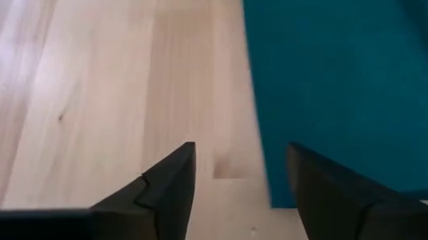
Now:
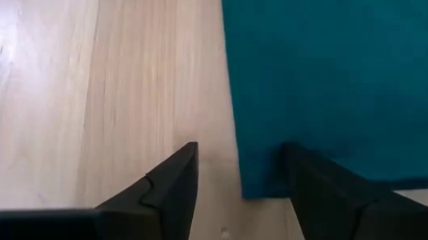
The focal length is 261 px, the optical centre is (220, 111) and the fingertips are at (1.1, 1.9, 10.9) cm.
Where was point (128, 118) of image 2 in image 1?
[178, 142]
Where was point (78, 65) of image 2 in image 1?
[136, 99]
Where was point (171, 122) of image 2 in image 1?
[211, 147]
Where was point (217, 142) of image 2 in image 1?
[248, 163]
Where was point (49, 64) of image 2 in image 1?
[114, 99]
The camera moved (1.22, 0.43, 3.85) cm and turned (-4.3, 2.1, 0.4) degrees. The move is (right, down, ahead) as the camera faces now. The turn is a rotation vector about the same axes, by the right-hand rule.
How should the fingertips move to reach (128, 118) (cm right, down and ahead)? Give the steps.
Match in image 1: (178, 142)
Lens distortion: small
With the camera's turn undone = (178, 142) rotated by (4.3, -2.1, -0.4) degrees = (169, 123)
Shift in x = 169 - 128 = 41 px
Pixels from centre = 169 - 220 = -51 px
Depth = (focal length * move right - pixels from centre * move ahead) / shift = (261 * 1.22 - (-51) * 3.85) / 41 = (318.42 - (-196.35)) / 41 = 514.77 / 41 = 12.6 cm
Right of the camera = (x - centre x) * depth / focal length = (128 - 220) * 12.6 / 261 = -4.4 cm
Down from the camera = (y - centre y) * depth / focal length = (118 - 111) * 12.6 / 261 = 0.3 cm
Offset = (right, down, depth) - fingertips = (-4.4, 0.3, 12.6) - (1.1, 1.9, 10.9) = (-5.5, -1.6, 1.7) cm
Is that point where the fingertips would close? no
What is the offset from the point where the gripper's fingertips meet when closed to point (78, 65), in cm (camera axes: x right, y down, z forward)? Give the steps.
Match in image 1: (136, 99)
Lens distortion: small
With the camera's turn undone = (136, 99) rotated by (4.3, -2.1, -0.4) degrees = (125, 80)
Shift in x = 125 - 78 = 47 px
Pixels from centre = 125 - 220 = -95 px
Depth = (focal length * move right - pixels from centre * move ahead) / shift = (261 * 1.22 - (-95) * 3.85) / 47 = (318.42 - (-365.75)) / 47 = 684.17 / 47 = 14.6 cm
Right of the camera = (x - centre x) * depth / focal length = (78 - 220) * 14.6 / 261 = -7.9 cm
Down from the camera = (y - centre y) * depth / focal length = (65 - 111) * 14.6 / 261 = -2.6 cm
Offset = (right, down, depth) - fingertips = (-7.9, -2.6, 14.6) - (1.1, 1.9, 10.9) = (-9.0, -4.5, 3.7) cm
Is that point where the fingertips would close? no
